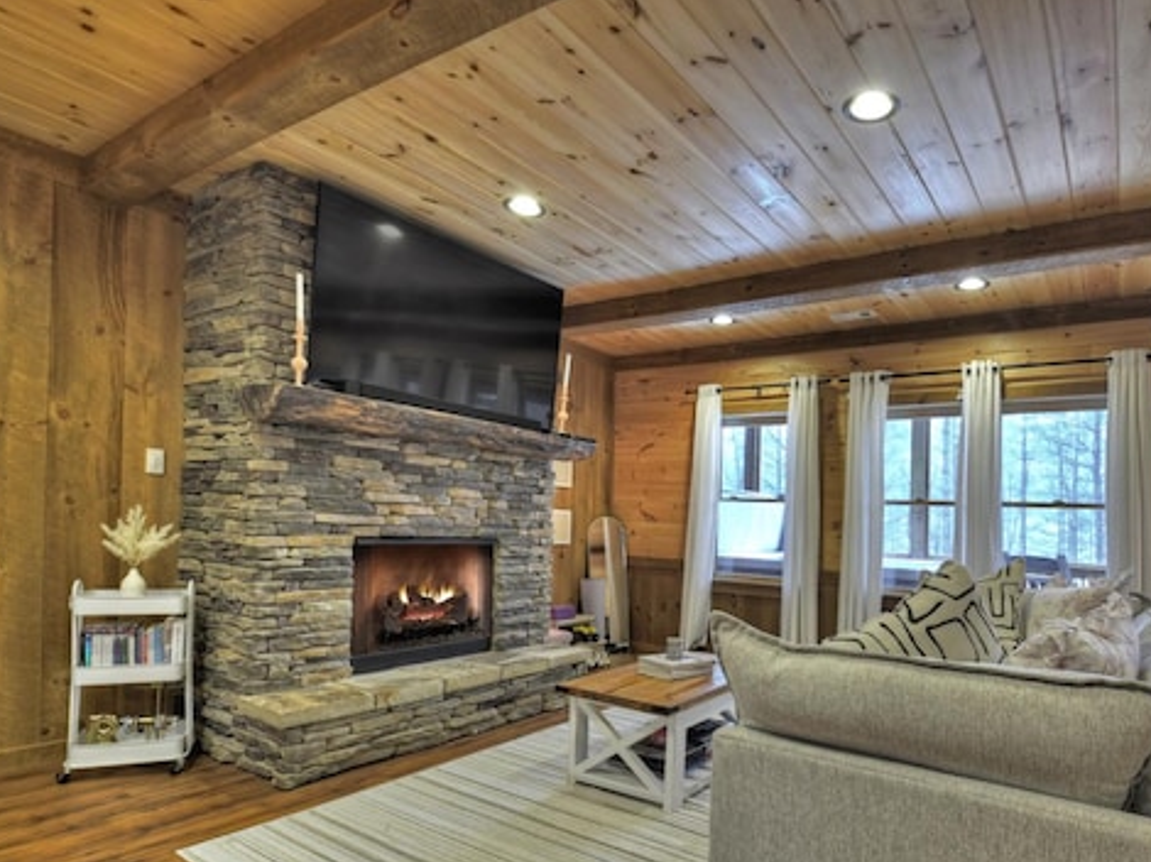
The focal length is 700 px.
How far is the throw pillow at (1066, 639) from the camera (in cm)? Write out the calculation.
Opposite edges: (1011, 655), (1139, 670)
Physical size ≈ 33.3 cm
Size in pixels = √((1139 - 1011)² + (670 - 655)²) = 129 px
Distance from the camera = focal length · physical size / size in pixels = 700 · 33.3 / 129 = 180.7 cm
